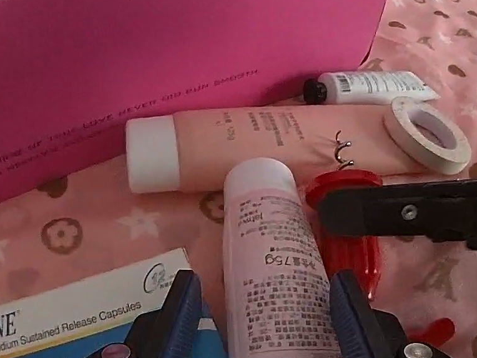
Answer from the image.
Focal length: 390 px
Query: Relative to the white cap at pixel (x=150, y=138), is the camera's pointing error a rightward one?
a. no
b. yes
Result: b.
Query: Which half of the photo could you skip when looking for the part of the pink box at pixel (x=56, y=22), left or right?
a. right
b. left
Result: a.
